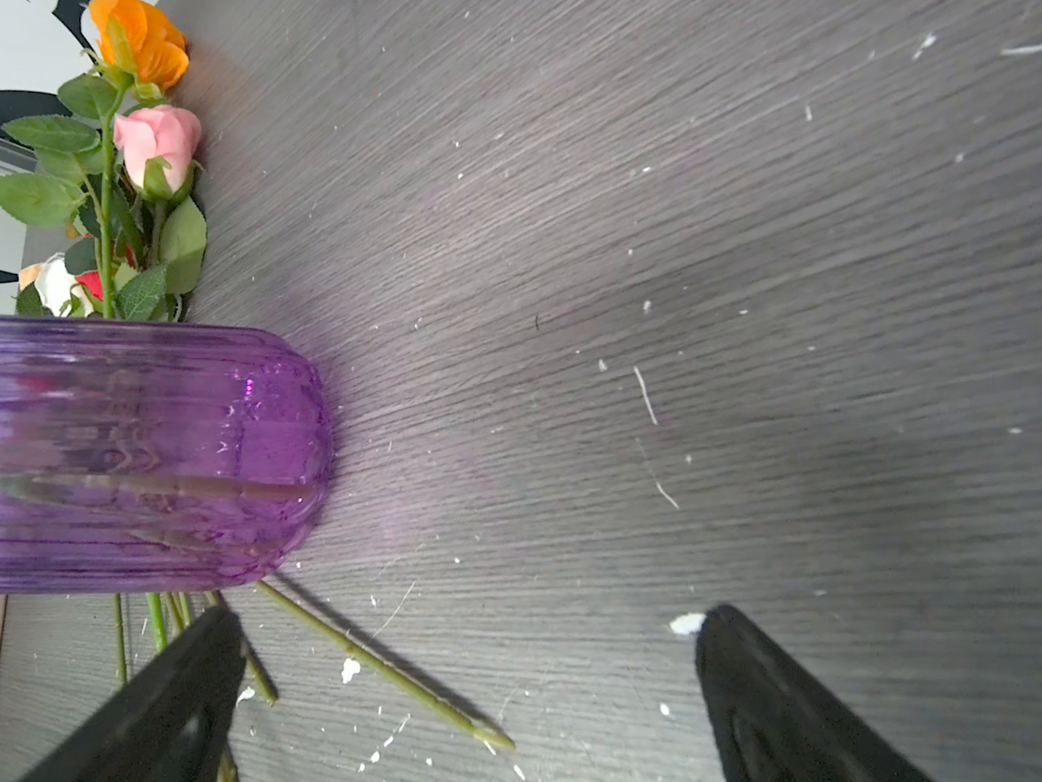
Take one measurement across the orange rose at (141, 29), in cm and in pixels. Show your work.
Physical size ≈ 5.4 cm
Edge pixels: (122, 68), (153, 6)
Size in the image = √((153 - 122)² + (68 - 6)²) = 69 px
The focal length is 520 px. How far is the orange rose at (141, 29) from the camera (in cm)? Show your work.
Distance = focal length · physical size / size in the image = 520 · 5.4 / 69 = 40.7 cm
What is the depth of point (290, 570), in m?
0.234
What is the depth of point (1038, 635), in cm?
9.8
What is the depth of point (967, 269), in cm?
11.3
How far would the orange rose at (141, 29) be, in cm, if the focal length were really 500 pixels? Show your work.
Distance = focal length · physical size / size in the image = 500 · 5.4 / 69 = 39.1 cm
